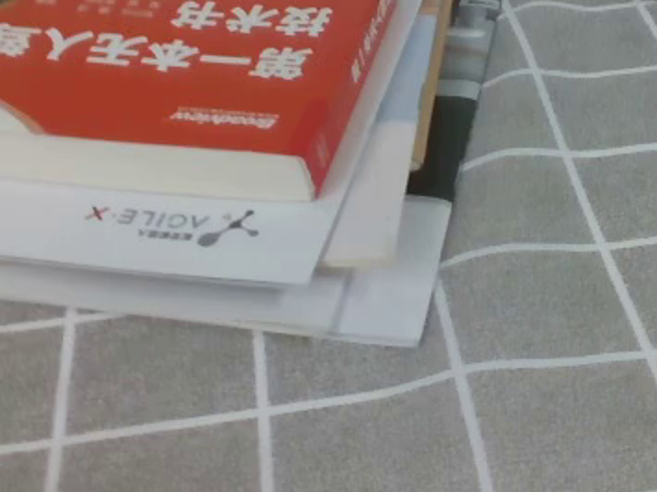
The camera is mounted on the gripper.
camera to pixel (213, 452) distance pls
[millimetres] That's 264 millimetres.
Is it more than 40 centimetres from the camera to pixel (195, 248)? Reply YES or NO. NO
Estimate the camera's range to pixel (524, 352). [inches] It's about 10.9 inches away.
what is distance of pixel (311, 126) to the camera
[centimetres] 29.5 centimetres from the camera.
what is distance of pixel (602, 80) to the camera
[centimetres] Its depth is about 35.2 centimetres.
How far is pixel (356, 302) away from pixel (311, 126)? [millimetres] Just about 48 millimetres.
